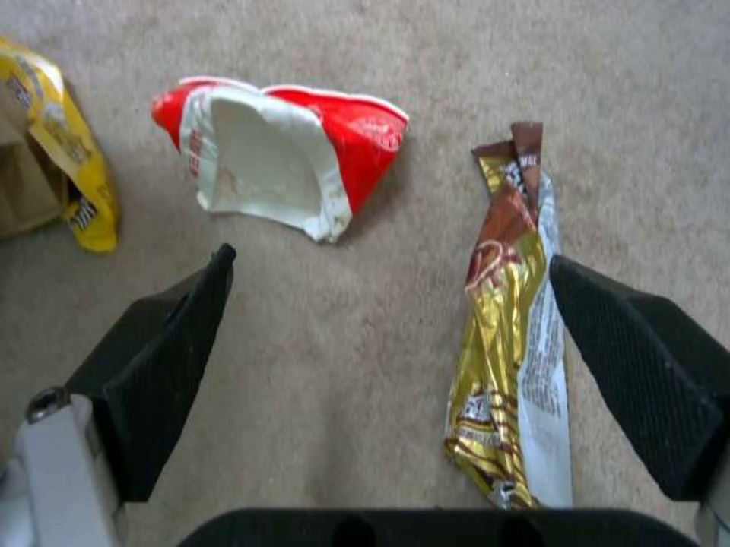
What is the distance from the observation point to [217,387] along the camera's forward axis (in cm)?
20.5

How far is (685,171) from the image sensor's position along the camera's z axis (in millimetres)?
271

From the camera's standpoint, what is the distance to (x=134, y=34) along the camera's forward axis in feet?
1.012

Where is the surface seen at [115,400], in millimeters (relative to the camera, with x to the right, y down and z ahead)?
(-47, 17, 69)

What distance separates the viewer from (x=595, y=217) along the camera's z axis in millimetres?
254

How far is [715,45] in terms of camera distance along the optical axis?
32.8cm

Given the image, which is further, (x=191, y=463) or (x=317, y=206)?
(x=317, y=206)

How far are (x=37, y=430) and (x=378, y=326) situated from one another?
0.556 feet

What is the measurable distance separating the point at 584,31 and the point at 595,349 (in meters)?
0.325

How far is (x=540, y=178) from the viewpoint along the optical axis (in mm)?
234

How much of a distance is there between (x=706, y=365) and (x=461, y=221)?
0.181 m

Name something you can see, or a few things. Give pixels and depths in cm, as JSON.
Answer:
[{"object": "red-white wrapper", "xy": [282, 159], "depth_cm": 21.0}, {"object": "brown-gold wrapper", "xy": [510, 333], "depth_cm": 18.9}, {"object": "yellow wrapper", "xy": [72, 190], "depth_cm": 24.0}]

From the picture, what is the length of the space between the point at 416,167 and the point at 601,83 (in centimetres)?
17.8

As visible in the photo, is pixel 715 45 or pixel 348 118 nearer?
pixel 348 118

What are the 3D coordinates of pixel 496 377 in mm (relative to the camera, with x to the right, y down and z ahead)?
(66, 37, 183)

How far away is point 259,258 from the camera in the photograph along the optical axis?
0.233 m

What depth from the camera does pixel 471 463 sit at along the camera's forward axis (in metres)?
0.180

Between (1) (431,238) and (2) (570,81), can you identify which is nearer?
(1) (431,238)
